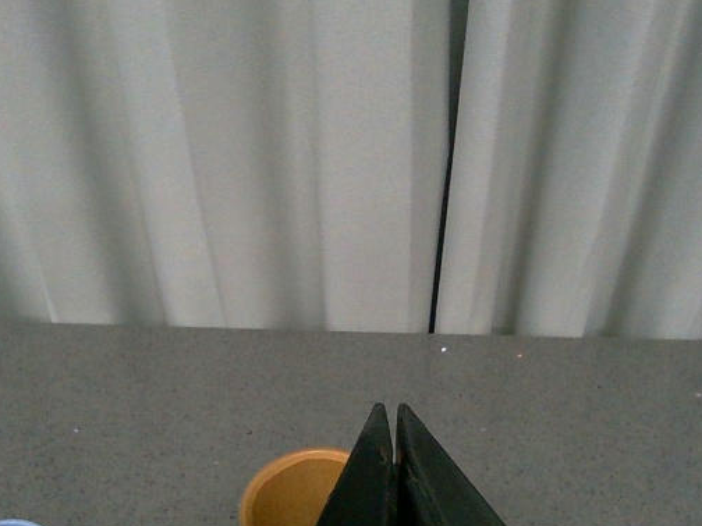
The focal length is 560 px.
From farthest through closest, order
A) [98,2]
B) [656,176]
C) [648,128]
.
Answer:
1. [656,176]
2. [648,128]
3. [98,2]

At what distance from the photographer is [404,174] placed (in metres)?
0.55

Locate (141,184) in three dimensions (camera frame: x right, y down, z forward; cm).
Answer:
(-21.9, -8.2, 57.6)

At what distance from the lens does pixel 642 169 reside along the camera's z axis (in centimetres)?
57.8

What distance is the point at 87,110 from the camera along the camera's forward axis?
0.56 metres

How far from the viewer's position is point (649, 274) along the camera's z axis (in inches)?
25.08

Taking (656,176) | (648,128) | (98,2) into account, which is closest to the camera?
(98,2)

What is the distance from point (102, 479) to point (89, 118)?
35.6cm

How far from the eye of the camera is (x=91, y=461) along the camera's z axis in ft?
1.50

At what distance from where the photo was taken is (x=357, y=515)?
0.07 meters

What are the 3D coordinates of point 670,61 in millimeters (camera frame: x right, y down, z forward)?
(294, -185, 528)

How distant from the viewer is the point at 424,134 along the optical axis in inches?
21.08

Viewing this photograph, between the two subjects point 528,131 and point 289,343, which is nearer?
point 528,131

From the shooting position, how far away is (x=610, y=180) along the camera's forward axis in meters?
0.55

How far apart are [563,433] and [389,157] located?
301mm

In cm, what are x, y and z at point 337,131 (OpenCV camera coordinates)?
(-1.3, -12.5, 53.6)

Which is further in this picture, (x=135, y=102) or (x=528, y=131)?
(x=528, y=131)

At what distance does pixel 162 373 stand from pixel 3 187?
27.1cm

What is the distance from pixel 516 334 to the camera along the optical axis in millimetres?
673

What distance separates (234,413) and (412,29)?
380mm

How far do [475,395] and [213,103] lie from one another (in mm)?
375

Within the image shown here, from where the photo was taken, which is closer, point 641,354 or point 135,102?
point 135,102

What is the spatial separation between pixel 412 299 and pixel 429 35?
270mm
